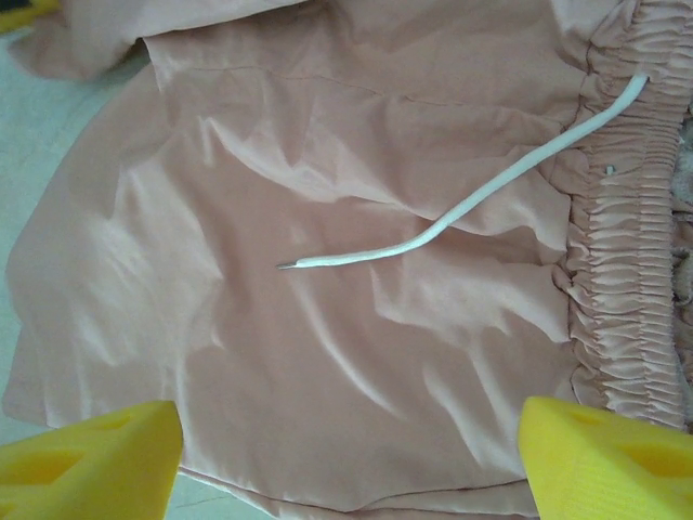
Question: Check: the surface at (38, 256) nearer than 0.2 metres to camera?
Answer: no

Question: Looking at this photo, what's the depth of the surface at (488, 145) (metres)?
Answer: 0.216

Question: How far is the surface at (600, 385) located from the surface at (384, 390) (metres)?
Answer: 0.106

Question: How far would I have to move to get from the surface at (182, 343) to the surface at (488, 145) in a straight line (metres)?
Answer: 0.244

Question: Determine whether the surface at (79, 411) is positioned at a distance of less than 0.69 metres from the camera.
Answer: yes

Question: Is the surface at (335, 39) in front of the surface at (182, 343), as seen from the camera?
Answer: yes

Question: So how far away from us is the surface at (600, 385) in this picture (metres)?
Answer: 0.192

